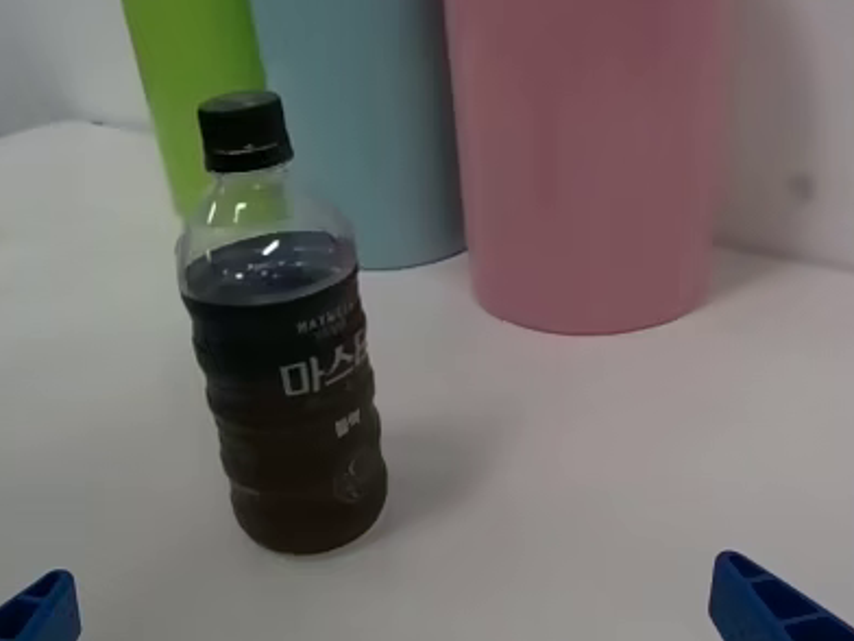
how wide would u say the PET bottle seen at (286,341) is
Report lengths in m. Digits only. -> 0.065
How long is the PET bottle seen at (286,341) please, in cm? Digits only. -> 18.3
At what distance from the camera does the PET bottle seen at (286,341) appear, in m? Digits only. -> 0.305
